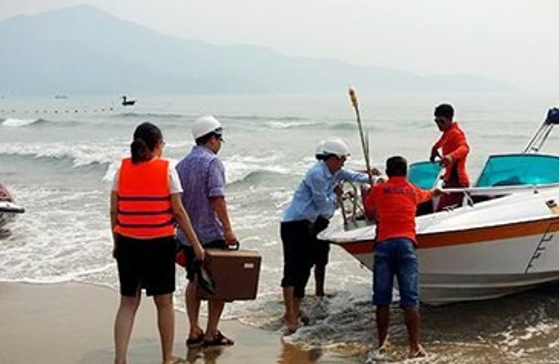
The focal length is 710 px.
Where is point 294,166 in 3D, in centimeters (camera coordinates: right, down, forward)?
(44, -46, 2129)

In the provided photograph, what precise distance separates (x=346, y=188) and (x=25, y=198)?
31.1 ft

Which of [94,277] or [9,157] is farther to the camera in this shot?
[9,157]

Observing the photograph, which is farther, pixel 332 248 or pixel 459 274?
pixel 332 248

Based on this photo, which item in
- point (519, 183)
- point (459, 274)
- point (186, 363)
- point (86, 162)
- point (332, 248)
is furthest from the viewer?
point (86, 162)

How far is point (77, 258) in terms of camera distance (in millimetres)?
9497

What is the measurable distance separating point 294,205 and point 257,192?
9.48 metres

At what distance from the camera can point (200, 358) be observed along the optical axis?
18.2ft

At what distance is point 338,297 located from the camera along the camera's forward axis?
7625 millimetres

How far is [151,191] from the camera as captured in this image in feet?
15.7

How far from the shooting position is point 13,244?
35.1 ft

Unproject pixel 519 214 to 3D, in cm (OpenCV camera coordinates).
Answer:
(222, 30, 652)

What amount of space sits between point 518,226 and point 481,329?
0.98 meters

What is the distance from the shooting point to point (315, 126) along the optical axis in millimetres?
39110

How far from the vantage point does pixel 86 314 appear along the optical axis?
22.7 feet

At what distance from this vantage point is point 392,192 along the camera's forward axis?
557 centimetres

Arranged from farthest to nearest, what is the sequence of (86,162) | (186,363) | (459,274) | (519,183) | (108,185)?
(86,162) > (108,185) > (519,183) > (459,274) > (186,363)

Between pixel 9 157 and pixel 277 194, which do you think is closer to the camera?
pixel 277 194

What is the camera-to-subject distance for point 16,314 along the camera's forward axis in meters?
6.89

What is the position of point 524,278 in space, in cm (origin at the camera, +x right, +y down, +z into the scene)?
(238, 94, 687)

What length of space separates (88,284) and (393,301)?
345 centimetres

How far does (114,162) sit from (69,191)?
467 centimetres

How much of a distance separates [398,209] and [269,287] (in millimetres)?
2986
